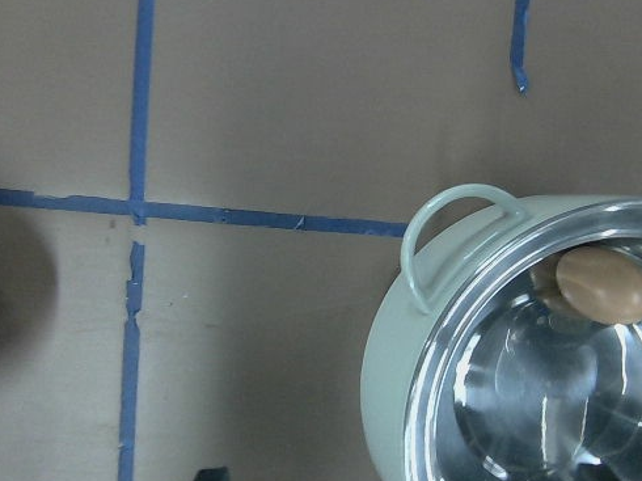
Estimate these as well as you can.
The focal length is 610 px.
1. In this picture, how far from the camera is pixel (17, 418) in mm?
405
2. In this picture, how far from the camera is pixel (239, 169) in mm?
409
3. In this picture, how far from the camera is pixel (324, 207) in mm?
413
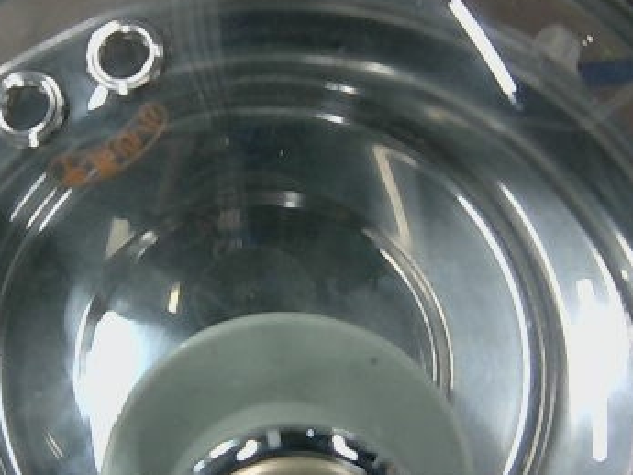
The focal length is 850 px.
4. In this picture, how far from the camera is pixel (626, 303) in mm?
239
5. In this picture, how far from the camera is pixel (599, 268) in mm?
244
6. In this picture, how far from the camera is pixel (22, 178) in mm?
227
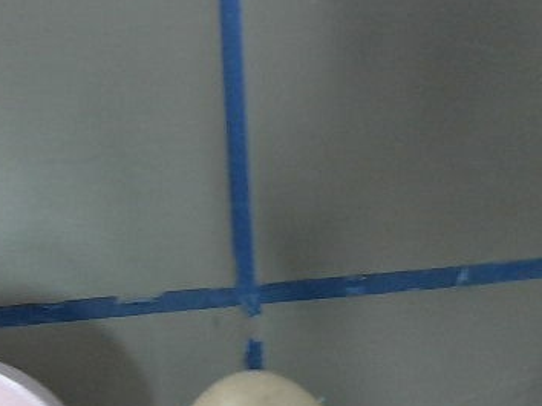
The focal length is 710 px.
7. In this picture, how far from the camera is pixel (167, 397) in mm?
342
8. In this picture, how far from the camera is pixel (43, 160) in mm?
333
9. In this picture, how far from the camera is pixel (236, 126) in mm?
344
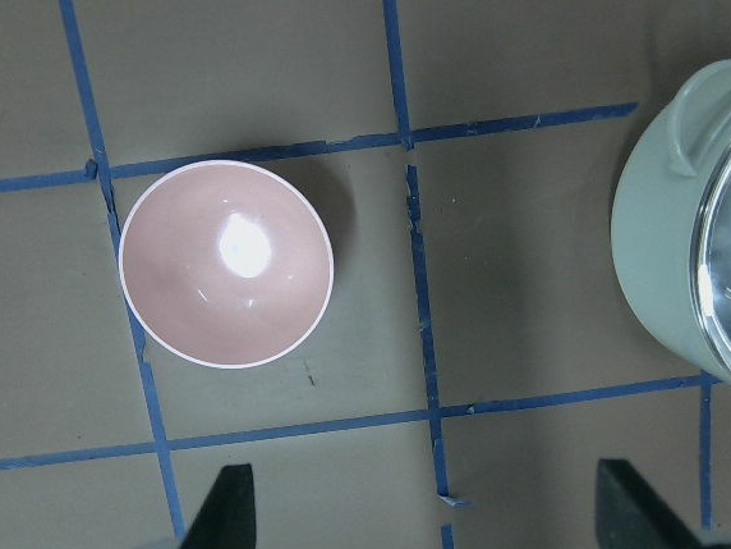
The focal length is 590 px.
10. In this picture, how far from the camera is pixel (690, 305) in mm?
362
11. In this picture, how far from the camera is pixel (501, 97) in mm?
455
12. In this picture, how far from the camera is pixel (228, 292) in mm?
479
